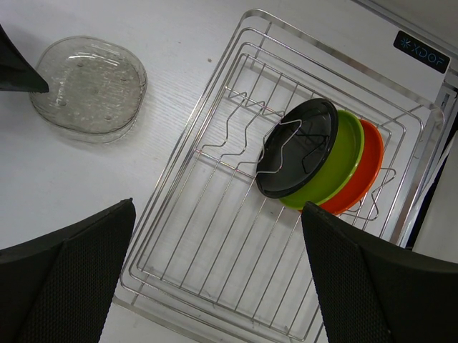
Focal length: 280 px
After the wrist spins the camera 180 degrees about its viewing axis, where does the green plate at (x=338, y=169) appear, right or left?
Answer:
left
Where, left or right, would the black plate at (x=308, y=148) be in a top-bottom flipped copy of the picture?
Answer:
right
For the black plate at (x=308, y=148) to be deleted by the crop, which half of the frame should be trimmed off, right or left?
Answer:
right
